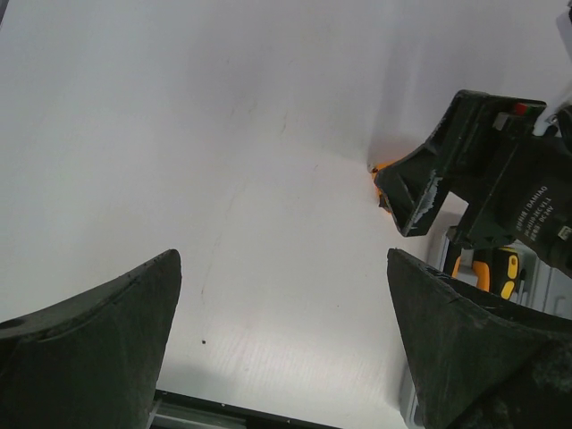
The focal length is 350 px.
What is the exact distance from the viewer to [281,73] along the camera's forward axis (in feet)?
1.06

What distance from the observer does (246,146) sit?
1.043 ft

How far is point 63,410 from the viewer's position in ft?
0.24

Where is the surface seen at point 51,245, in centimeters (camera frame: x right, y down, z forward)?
(-20.1, 2.6, 29.1)

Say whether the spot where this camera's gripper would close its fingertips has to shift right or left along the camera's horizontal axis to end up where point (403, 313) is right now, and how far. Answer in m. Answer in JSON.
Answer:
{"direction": "right", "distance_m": 0.045}

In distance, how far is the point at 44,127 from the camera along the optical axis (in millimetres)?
288

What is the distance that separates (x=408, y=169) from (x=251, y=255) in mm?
156

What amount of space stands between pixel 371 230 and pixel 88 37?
305 mm

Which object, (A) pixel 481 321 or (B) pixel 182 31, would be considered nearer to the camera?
(A) pixel 481 321

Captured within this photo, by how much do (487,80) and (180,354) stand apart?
40.7cm

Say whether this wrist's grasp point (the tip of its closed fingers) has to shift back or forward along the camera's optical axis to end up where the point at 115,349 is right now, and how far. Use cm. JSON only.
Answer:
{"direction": "back", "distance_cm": 5.7}

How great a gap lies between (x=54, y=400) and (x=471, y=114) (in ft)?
0.71

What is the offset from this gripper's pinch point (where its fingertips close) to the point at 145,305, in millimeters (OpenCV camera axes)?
(-44, 10, -38)

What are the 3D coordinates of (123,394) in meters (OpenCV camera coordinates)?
(-0.046, 0.050, 0.097)

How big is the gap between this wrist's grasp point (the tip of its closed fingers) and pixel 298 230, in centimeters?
18.0

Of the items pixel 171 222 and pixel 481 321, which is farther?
pixel 171 222

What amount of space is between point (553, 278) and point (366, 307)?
20.1 centimetres

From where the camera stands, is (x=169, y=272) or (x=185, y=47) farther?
(x=185, y=47)

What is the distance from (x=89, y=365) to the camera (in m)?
0.08

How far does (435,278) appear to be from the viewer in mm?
107

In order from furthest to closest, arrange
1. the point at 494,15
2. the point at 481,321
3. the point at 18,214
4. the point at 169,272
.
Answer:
the point at 494,15 > the point at 18,214 > the point at 169,272 > the point at 481,321

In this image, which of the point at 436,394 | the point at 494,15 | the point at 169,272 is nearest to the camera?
the point at 436,394

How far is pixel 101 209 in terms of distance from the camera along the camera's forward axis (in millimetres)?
298

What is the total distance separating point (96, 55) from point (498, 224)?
0.34 m

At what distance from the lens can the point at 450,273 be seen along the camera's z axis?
1.087ft

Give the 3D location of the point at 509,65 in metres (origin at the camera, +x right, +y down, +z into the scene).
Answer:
(0.234, -0.158, 0.363)

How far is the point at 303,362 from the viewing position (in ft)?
1.09
